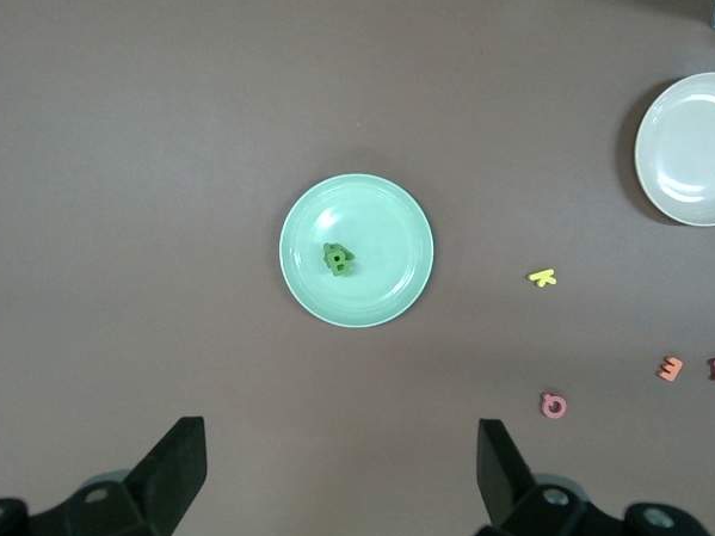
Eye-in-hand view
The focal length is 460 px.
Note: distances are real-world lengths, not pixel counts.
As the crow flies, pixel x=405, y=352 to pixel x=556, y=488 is 539 millimeters.
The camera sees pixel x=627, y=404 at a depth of 650 millimeters.
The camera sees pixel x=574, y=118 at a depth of 615 millimeters.
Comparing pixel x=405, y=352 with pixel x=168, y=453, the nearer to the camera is pixel x=168, y=453.
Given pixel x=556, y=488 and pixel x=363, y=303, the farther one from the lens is pixel x=363, y=303.
